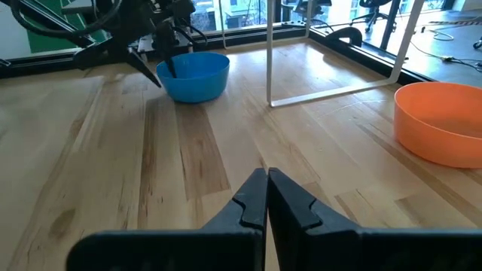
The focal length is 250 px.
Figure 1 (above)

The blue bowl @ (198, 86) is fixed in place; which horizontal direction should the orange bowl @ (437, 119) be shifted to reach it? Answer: Left.
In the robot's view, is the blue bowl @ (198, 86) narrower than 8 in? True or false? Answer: True.
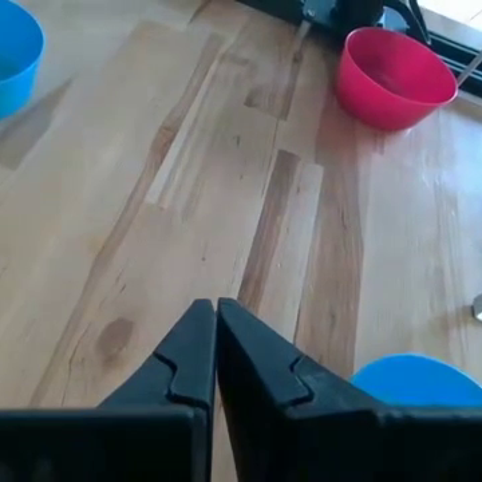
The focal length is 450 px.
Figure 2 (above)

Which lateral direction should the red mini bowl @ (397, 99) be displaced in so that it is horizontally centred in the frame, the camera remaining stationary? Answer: Left.
